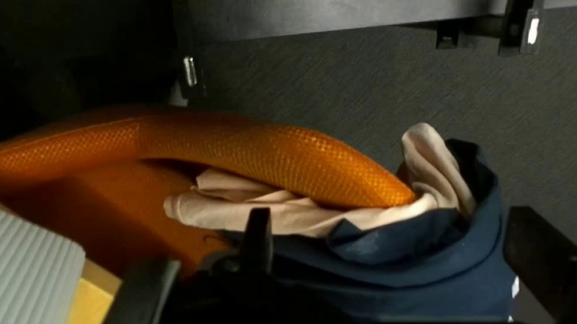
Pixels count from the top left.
Need the closer of the spot at <258, 93> and the peach cloth at <432, 168> to the camera. Reply in plain English.

Between the spot at <258, 93> and the peach cloth at <432, 168>, the one closer to the camera is the peach cloth at <432, 168>.

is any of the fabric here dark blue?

yes, there's a dark blue cloth.

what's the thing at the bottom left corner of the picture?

a light grey ridged object

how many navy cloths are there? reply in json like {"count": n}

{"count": 1}

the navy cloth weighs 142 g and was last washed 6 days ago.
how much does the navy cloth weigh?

142 g

how far between the spot at <291, 138> and the spot at <315, 228>
Answer in centimeters. Round it. Reply in plain English.

The distance of the spot at <291, 138> from the spot at <315, 228> is about 8 centimeters.

